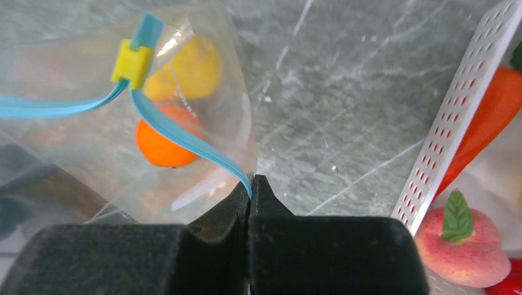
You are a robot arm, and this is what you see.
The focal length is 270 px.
Asked which side of the yellow lemon the carrot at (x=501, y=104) is on, which answer would be a lie, right or left? -> Left
Keeping the yellow lemon visible while masking the carrot, from which side of the image should a card slide in: right or left? -> Right
If x were measured rightward from the left edge, which of the orange at (x=164, y=149) and the image centre would have the higher x, the object or the centre? -> The centre
After turning the picture upside down, would the orange at (x=164, y=149) end up nearer the bottom edge than the carrot? -> No
Sliding the orange at (x=164, y=149) straight sideways out of the frame, which way is the shorter trip, right or left? -> Left
